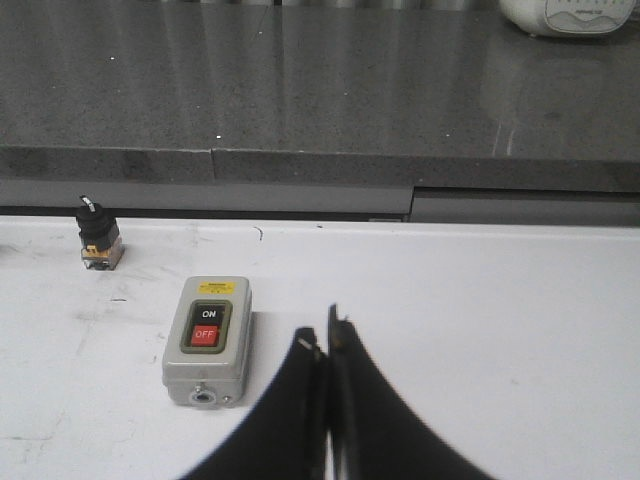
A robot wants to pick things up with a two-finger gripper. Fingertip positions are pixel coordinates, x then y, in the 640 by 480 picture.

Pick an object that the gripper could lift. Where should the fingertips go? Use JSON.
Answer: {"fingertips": [[165, 339], [259, 340]]}

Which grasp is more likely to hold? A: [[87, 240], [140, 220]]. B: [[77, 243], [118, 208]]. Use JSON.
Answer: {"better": "B", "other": "slips"}

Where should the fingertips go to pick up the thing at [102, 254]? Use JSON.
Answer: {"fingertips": [[67, 232], [126, 218]]}

